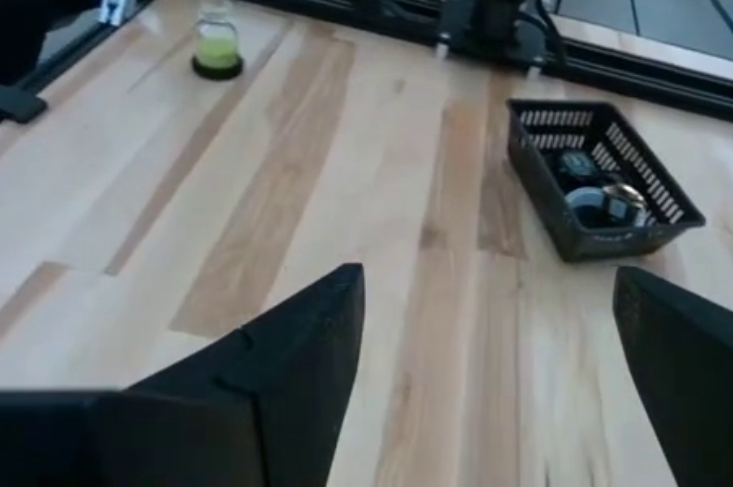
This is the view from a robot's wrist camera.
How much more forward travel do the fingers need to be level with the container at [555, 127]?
384 millimetres from the fingertips.
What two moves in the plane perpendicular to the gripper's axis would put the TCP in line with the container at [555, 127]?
Move 94 millimetres right and 56 millimetres down.
